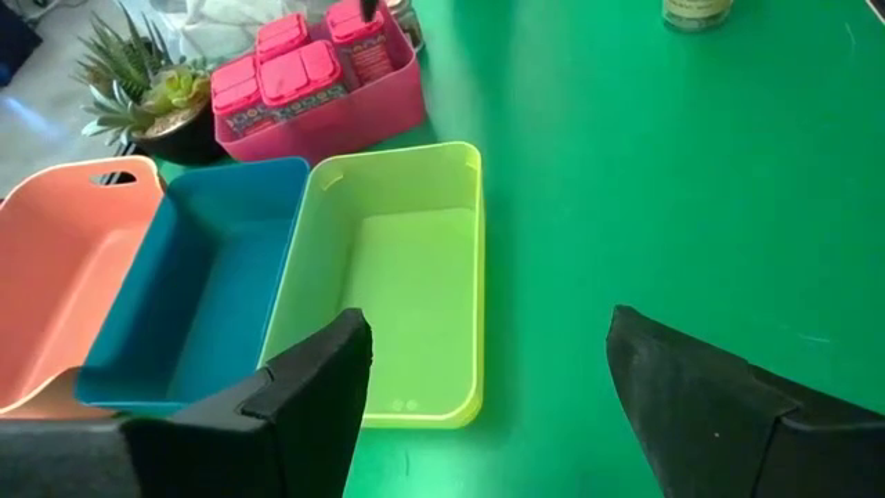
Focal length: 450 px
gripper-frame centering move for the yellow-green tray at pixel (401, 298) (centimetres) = 5 left, 10 down
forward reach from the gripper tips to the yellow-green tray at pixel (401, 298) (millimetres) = 221
